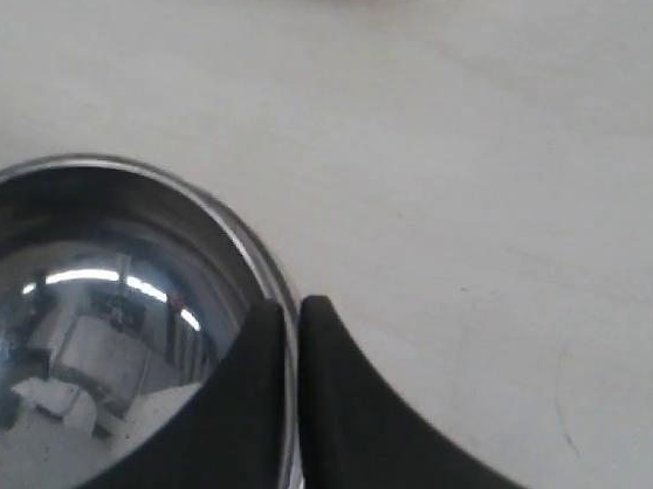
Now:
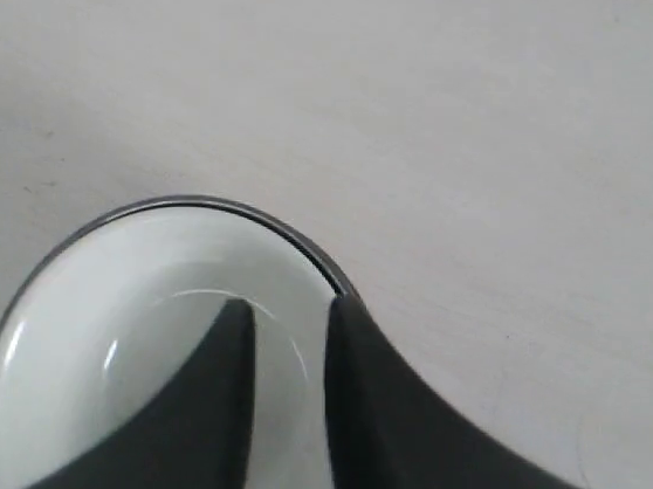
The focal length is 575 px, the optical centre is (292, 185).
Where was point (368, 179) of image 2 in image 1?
[289, 154]
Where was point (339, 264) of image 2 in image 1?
[267, 250]
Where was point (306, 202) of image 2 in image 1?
[225, 189]
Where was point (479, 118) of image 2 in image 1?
[399, 74]
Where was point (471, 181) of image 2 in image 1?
[398, 141]
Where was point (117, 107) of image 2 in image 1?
[19, 117]
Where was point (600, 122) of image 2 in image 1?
[527, 59]
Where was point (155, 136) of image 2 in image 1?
[60, 141]
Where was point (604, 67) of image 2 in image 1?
[523, 2]
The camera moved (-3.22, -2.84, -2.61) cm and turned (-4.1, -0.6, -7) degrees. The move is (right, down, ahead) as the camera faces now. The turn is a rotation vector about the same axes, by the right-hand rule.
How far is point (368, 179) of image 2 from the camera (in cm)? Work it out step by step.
In image 1: (289, 154)
Lens distortion: small
Corrected for the turn = (289, 154) rotated by (4.1, 0.6, 7) degrees = (301, 113)
Shift in x = 301 − 368 = -67 px
Pixels from centre = 301 − 292 = 9 px
Depth = (focal length × move right − pixels from centre × move ahead) / shift = (575 × (-3.22) − 9 × (-2.61)) / (-67) = (-1851.5 − (-23.49)) / (-67) = -1828.01 / (-67) = 27.3 cm
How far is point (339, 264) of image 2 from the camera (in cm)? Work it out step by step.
In image 1: (267, 250)
Lens distortion: small
Corrected for the turn = (267, 250) rotated by (4.1, 0.6, 7) degrees = (268, 206)
Shift in x = 268 − 339 = -71 px
Pixels from centre = 268 − 292 = -24 px
Depth = (focal length × move right − pixels from centre × move ahead) / shift = (575 × (-3.22) − (-24) × (-2.61)) / (-71) = (-1851.5 − 62.64) / (-71) = -1914.14 / (-71) = 27.0 cm
